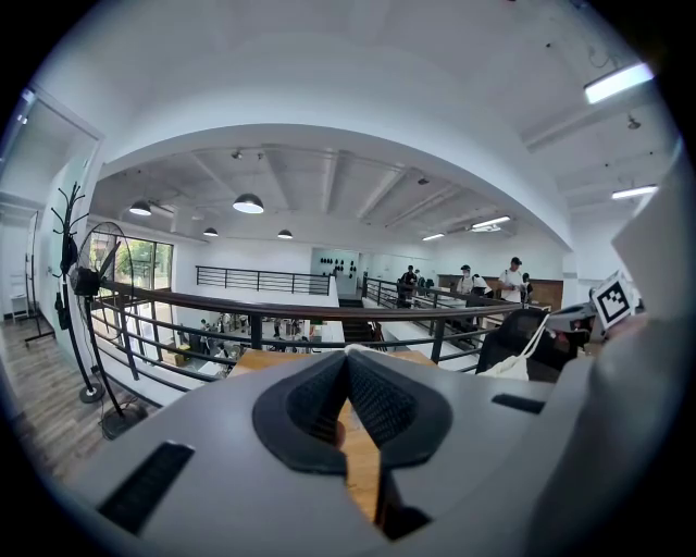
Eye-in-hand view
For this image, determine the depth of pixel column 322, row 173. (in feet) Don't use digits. thirteen feet
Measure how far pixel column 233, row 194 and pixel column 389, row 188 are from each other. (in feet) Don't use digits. sixteen feet
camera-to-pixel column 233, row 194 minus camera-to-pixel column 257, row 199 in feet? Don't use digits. seven feet
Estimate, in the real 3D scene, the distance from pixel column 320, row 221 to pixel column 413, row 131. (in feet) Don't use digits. twenty feet
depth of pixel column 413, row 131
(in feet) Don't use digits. three feet
